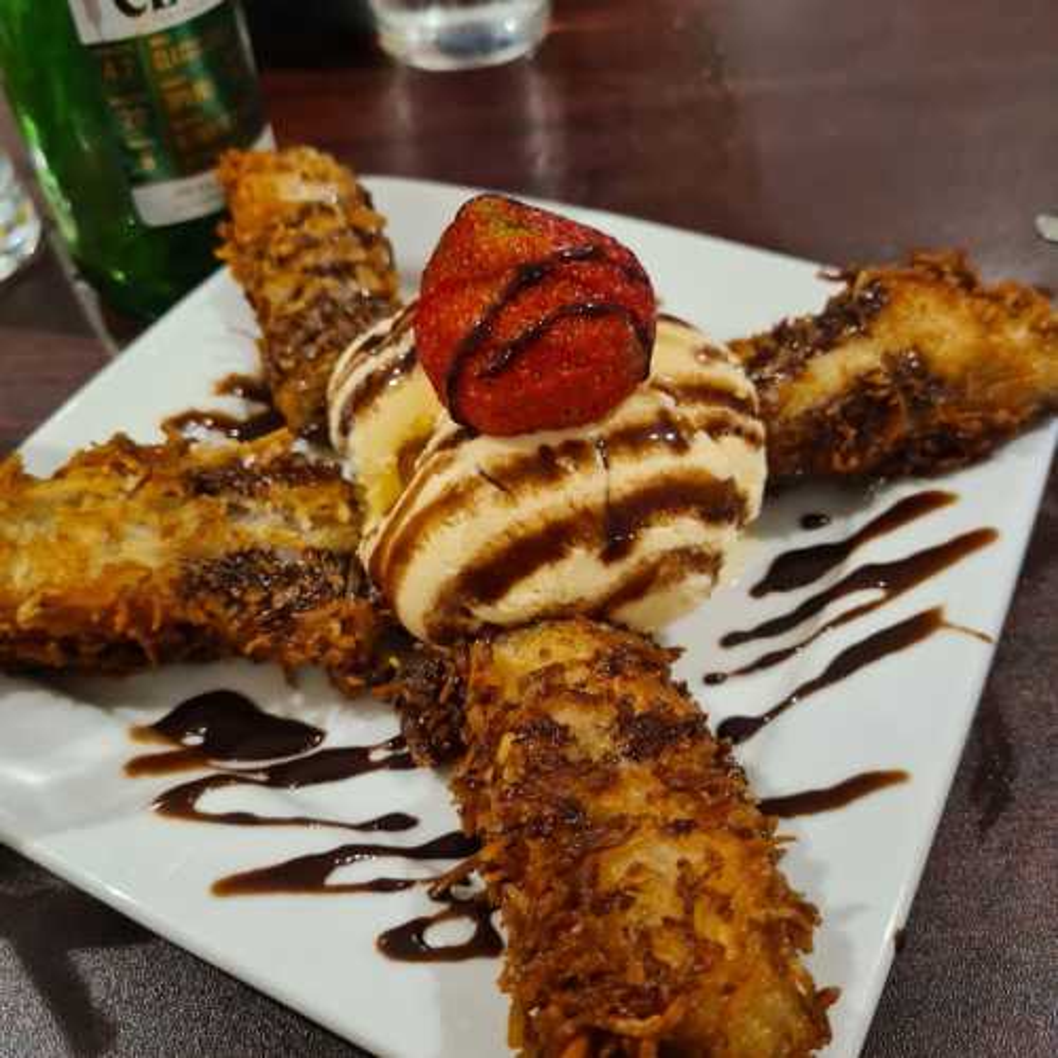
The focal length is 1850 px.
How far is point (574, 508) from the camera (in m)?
0.300
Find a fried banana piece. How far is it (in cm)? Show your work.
Position in the image: (303, 267)
Opposite edges: (288, 149), (324, 434)
Span in the image = sqrt((324 - 288)^2 + (434 - 149)^2) = 287 px
True span ≈ 5.8 cm
Distance = focal length * true span / span in the image = 1850 * 5.8 / 287 = 37.4 cm
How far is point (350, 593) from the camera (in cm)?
32.2
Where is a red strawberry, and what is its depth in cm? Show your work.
Position in the image: (532, 320)
Opposite edges: (428, 265), (644, 377)
Span in the image = sqrt((644 - 428)^2 + (377 - 265)^2) = 243 px
True span ≈ 3.9 cm
Distance = focal length * true span / span in the image = 1850 * 3.9 / 243 = 29.7 cm
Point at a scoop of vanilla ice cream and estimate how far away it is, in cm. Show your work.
Position in the image: (551, 491)
Opposite edges: (365, 496), (762, 487)
Span in the image = sqrt((762 - 365)^2 + (496 - 487)^2) = 397 px
True span ≈ 6.6 cm
Distance = focal length * true span / span in the image = 1850 * 6.6 / 397 = 30.8 cm
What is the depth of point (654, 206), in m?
0.478
